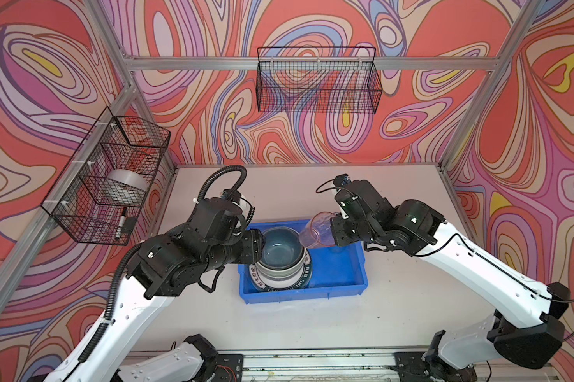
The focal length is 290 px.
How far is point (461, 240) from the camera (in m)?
0.426
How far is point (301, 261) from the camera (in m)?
0.797
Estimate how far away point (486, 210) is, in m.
1.016
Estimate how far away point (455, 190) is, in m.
1.228
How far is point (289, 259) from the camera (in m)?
0.861
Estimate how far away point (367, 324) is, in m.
0.825
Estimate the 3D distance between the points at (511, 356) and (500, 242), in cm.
60.4
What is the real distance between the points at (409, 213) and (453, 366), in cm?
40.7
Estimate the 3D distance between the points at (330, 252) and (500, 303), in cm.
58.2
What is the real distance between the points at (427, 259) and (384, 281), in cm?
48.1
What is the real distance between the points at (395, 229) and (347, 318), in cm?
50.5
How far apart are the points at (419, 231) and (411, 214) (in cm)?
3.2
